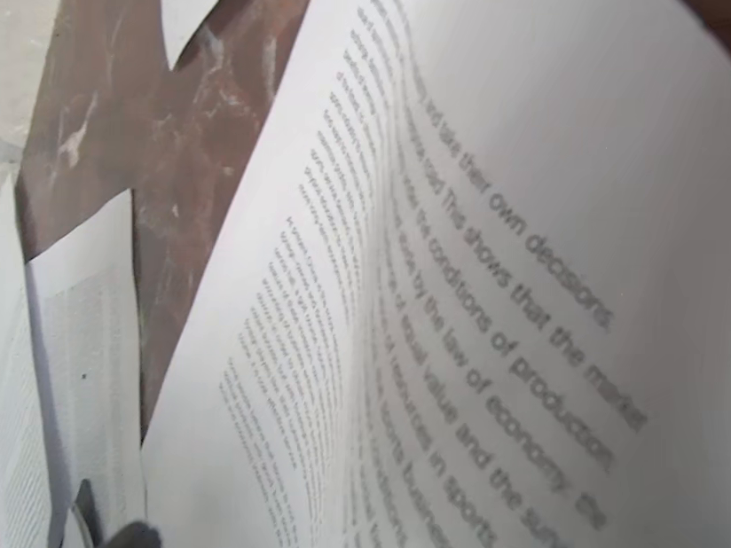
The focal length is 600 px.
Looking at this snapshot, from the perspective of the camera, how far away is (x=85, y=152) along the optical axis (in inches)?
15.28

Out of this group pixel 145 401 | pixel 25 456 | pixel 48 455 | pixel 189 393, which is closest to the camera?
pixel 189 393

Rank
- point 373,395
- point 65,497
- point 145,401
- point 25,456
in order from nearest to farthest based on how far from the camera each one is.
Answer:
1. point 373,395
2. point 145,401
3. point 65,497
4. point 25,456

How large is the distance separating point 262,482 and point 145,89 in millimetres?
190

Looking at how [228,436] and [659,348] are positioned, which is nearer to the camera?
[659,348]

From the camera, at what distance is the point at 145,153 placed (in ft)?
1.01

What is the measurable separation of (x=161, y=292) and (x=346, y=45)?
162 millimetres

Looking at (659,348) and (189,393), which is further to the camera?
(189,393)

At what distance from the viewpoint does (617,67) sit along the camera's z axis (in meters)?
0.11

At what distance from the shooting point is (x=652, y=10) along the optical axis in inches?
4.02

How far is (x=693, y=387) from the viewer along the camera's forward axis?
10.0cm

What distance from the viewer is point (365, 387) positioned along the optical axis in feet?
0.55

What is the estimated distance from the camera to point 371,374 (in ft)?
0.54

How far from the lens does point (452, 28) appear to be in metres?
0.14

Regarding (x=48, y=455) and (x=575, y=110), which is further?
(x=48, y=455)

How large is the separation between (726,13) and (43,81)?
48.3 centimetres

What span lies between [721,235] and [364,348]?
0.10 meters

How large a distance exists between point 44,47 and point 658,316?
51.4 cm

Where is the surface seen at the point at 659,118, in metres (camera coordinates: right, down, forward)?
(0.054, -0.027, 0.102)

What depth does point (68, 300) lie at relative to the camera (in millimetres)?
413

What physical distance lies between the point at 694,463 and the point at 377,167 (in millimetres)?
103

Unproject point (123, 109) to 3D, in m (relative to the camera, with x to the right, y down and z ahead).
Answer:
(-0.125, -0.083, 0.334)

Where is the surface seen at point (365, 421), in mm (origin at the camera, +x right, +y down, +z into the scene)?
(2, 36, 165)
